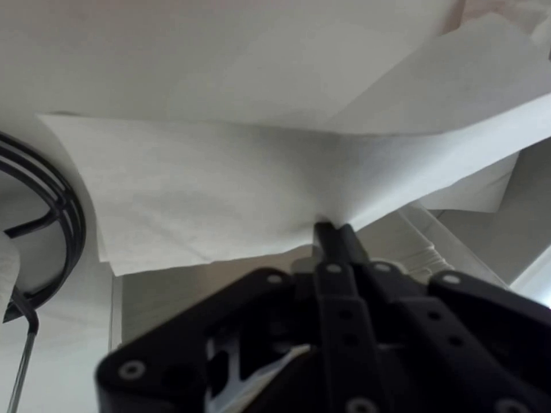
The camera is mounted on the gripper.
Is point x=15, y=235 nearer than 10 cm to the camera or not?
nope
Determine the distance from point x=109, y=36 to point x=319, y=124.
roughly 17.2 cm
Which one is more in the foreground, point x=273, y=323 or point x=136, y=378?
point x=136, y=378
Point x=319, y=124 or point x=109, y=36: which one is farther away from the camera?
point x=319, y=124
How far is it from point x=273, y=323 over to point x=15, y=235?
roughly 24.0 cm
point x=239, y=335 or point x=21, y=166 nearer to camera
point x=239, y=335
